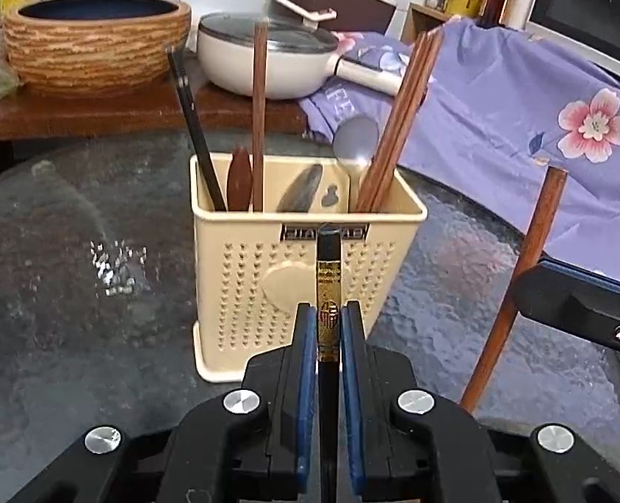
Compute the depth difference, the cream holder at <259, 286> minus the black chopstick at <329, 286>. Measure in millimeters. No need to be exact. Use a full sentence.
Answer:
The additional distance from the camera to the cream holder at <259, 286>, beyond the black chopstick at <329, 286>, is 157 mm.
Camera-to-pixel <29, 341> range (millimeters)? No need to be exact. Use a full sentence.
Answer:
The depth of pixel <29, 341> is 316 mm.
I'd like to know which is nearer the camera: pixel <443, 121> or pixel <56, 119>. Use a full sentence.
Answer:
Between pixel <56, 119> and pixel <443, 121>, the nearer to the camera turns out to be pixel <56, 119>.
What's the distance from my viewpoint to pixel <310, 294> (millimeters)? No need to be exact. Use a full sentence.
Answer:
The camera is separated from pixel <310, 294> by 291 mm.
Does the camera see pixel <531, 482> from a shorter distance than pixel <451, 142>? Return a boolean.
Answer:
True
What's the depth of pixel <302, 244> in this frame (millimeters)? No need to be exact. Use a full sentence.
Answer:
From the lens, pixel <302, 244> is about 264 mm away.
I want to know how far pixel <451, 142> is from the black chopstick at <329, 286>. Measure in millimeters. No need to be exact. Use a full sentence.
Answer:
The Euclidean distance from pixel <451, 142> to the black chopstick at <329, 286> measures 762 mm.
